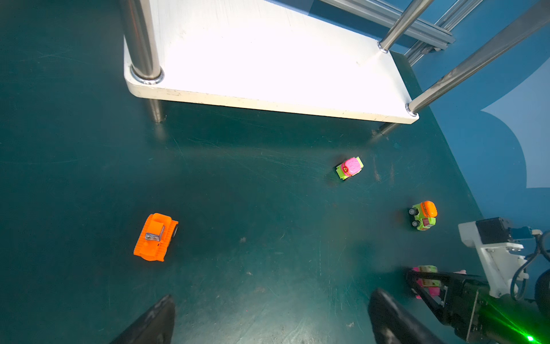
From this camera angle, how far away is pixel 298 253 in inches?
10.72

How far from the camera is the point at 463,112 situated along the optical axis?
53.6 cm

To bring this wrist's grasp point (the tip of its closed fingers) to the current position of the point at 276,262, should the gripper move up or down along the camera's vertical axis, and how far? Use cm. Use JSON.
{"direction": "down", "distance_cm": 3.9}

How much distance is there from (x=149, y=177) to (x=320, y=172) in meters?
0.256

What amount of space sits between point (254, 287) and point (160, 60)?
0.267 meters

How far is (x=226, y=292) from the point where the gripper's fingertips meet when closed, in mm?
151

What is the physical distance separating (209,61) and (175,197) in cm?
16.2

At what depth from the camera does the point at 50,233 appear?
7.19 inches

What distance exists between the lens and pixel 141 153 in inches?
9.25

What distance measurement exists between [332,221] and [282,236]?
0.308ft

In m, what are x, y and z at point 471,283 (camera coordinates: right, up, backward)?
(0.252, -0.109, -0.240)

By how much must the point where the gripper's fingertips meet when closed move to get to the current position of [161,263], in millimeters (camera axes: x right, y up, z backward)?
(-117, -24, -114)

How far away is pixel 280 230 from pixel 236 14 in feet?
0.987

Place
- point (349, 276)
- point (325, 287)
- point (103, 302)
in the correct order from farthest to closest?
point (349, 276), point (325, 287), point (103, 302)

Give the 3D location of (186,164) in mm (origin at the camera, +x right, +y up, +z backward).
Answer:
(-111, 30, -251)

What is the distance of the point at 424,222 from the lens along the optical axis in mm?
367

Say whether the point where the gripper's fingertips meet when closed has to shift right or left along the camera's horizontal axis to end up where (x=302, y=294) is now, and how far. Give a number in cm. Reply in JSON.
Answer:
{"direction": "right", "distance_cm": 4.2}

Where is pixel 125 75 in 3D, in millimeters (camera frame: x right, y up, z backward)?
(-145, 107, -193)

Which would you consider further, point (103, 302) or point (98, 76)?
point (98, 76)

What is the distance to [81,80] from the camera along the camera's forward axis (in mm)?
236

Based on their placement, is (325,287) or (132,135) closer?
(132,135)

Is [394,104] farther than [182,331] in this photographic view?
Yes

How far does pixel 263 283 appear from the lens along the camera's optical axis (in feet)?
0.794

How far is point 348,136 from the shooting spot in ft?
1.289

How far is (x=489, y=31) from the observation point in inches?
19.11

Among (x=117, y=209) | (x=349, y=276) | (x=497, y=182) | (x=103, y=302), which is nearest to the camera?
(x=103, y=302)

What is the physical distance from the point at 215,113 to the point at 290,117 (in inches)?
5.23
